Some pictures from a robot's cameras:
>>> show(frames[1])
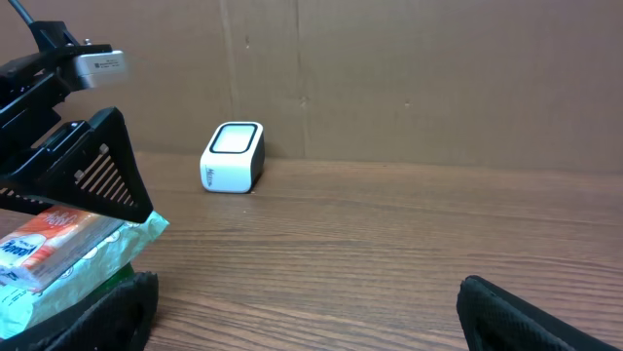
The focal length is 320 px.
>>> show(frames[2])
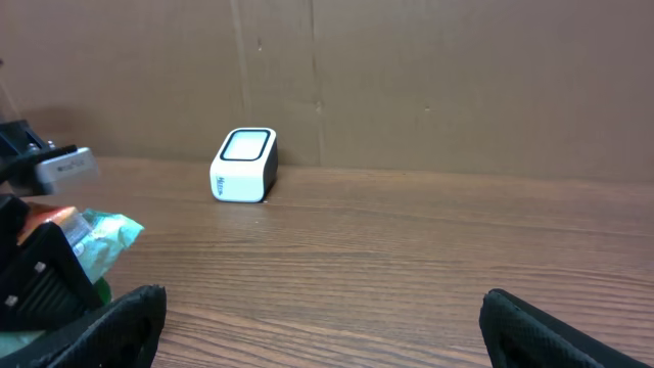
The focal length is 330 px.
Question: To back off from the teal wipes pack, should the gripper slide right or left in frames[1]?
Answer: Right

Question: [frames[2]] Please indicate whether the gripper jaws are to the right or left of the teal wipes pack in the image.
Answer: Right

